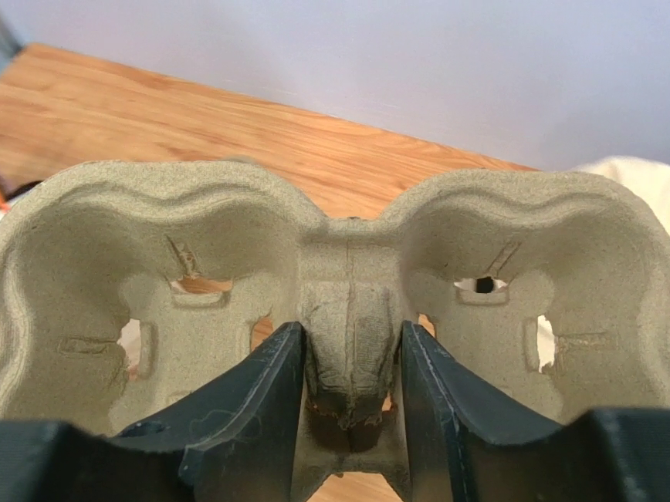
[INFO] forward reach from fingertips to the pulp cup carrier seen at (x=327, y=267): 0.8 centimeters
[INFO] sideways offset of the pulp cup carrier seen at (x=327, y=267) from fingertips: left 0.6 centimeters
